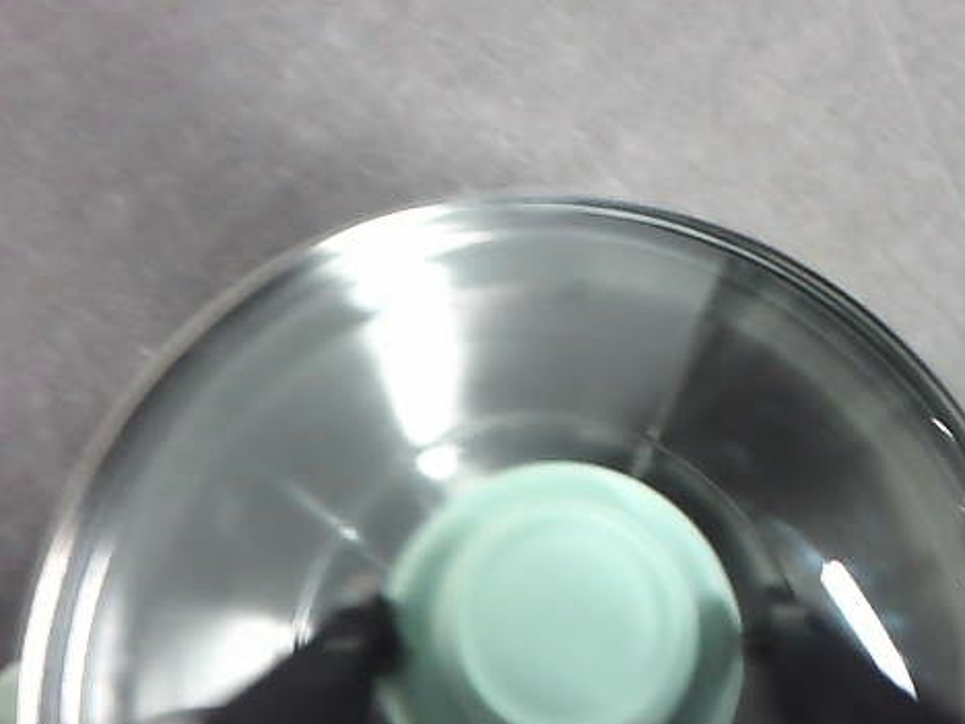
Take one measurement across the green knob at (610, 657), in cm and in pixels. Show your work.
Real size ≈ 4.6 cm
Edge pixels: (401, 640), (744, 669)
Size in the image = √((744 - 401)² + (669 - 640)²) = 344 px
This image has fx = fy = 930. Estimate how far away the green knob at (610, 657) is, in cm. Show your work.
Distance = focal length × real size / size in the image = 930 × 4.6 / 344 = 12.4 cm
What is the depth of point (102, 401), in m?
0.30
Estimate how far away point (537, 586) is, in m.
0.12
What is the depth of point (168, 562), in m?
0.16
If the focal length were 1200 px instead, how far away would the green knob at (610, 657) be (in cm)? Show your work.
Distance = focal length × real size / size in the image = 1200 × 4.6 / 344 = 16.0 cm
